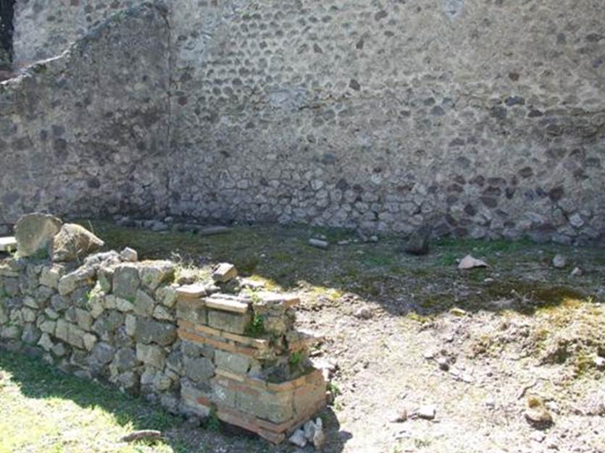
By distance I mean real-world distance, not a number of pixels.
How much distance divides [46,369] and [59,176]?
12.7ft

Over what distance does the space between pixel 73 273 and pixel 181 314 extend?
1.29m

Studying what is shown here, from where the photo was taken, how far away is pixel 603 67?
794 cm

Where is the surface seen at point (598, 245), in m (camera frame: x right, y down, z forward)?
(3.31, 0.21, 7.94)

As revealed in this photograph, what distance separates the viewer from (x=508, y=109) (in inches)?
330

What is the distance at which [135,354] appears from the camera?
5434 mm

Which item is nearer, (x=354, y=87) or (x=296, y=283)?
(x=296, y=283)

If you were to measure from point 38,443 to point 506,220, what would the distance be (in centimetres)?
590

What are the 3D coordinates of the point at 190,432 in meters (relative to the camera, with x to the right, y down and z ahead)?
(-0.77, 1.43, 4.85)

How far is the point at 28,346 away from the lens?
6247mm

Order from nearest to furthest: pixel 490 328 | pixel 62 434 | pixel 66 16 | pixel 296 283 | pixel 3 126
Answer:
pixel 62 434 < pixel 490 328 < pixel 296 283 < pixel 3 126 < pixel 66 16

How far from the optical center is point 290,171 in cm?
966

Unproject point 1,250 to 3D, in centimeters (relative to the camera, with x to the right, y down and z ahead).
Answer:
(-289, 23, 659)

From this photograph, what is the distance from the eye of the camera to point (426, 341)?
5.75 metres

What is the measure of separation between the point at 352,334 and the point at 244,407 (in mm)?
1465

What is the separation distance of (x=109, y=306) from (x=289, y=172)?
4.55 metres

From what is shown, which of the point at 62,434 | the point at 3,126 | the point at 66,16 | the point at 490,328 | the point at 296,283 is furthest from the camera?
the point at 66,16

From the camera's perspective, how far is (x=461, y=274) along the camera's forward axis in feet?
23.0

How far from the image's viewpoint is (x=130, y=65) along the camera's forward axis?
9.90m

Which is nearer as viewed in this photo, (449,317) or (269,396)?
(269,396)

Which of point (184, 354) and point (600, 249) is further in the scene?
point (600, 249)

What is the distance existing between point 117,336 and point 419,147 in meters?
4.81

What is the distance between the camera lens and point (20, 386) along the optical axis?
18.2 feet
